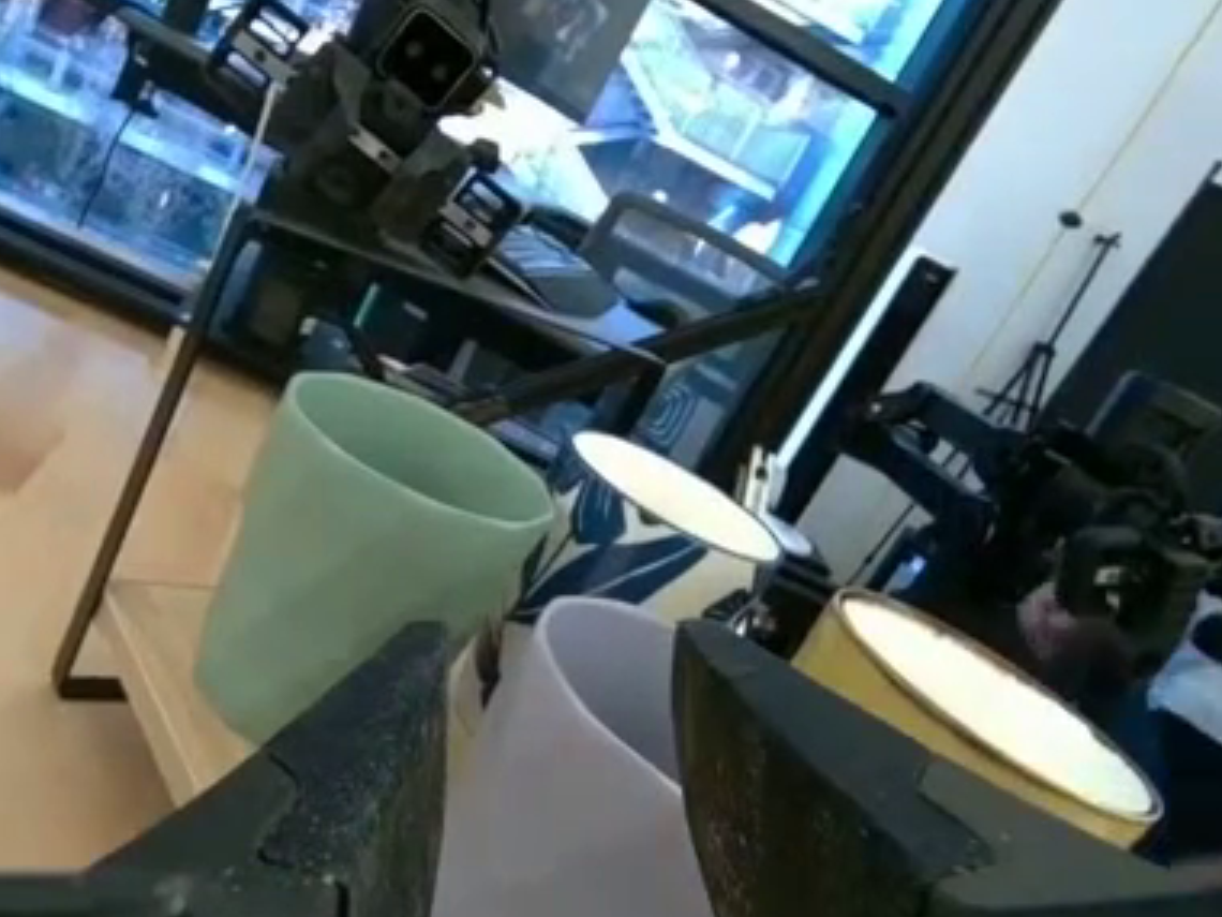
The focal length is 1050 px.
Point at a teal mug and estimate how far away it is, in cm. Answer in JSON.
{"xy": [397, 509], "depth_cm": 28.2}
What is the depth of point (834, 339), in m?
0.777
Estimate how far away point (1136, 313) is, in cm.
271.5
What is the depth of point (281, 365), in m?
0.747
